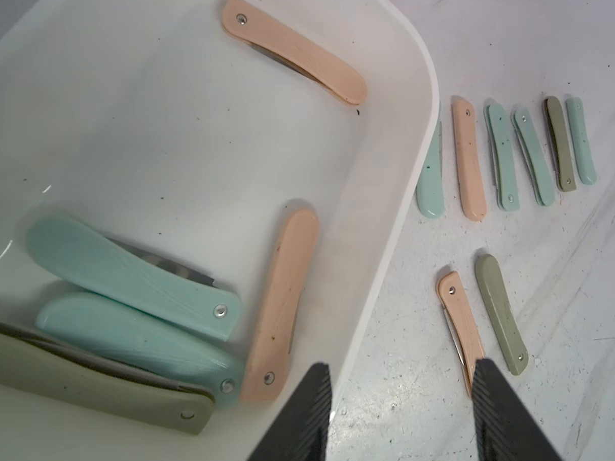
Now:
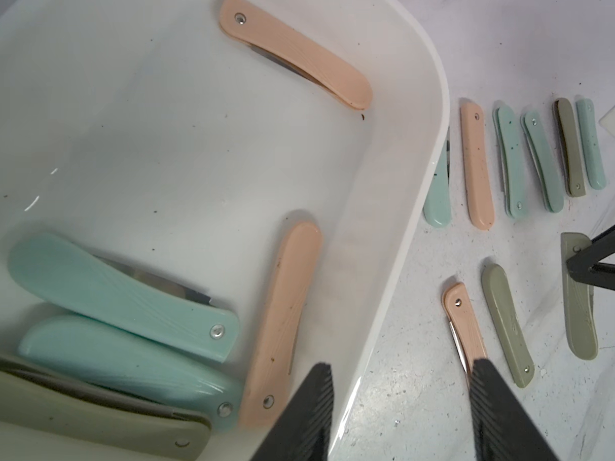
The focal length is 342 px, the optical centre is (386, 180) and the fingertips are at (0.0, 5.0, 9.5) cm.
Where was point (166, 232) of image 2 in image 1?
[171, 218]
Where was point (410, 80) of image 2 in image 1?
[402, 76]
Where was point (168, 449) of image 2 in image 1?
[174, 421]
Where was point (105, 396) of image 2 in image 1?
[116, 368]
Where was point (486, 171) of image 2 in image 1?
[478, 165]
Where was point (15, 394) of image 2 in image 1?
[33, 363]
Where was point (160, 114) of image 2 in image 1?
[166, 109]
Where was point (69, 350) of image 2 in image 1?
[82, 324]
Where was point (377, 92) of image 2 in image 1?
[371, 88]
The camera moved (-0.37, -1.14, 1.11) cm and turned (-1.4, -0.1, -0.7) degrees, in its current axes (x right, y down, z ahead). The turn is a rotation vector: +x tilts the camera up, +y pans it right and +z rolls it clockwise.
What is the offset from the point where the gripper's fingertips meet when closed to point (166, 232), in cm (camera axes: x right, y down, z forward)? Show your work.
Match in image 1: (171, 218)
Lens distortion: small
With the camera's turn undone = (171, 218) rotated by (1.4, 0.1, 0.7) degrees = (172, 207)
Parallax in y = 207 − 232 = -25 px
Pixels from centre = 207 − 180 = 27 px
Depth = (focal length × move down − pixels from centre × move ahead) ÷ parallax = (342 × (-1.14) − 27 × 1.11) ÷ (-25) = (-389.88 − 29.97) ÷ (-25) = -419.85 ÷ (-25) = 16.8 cm
Right of the camera ≈ -10.9 cm
Down from the camera ≈ 2.4 cm
From the fingertips = (right, down, depth) − fingertips = (-10.9, 2.4, 16.8) − (0.0, 5.0, 9.5) = (-10.9, -2.6, 7.3) cm
If I closed now, would that point be between the fingertips? no
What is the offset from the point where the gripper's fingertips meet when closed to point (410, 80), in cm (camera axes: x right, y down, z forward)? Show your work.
Match in image 1: (402, 76)
Lens distortion: small, but non-square pixels can throw off triangulation
Estimated depth ≈ 20.6 cm
Right of the camera ≈ 1.5 cm
Down from the camera ≈ -5.7 cm
From the fingertips = (right, down, depth) − fingertips = (1.5, -5.7, 20.6) − (0.0, 5.0, 9.5) = (1.5, -10.7, 11.1) cm
If I closed now, would that point be between the fingertips? no
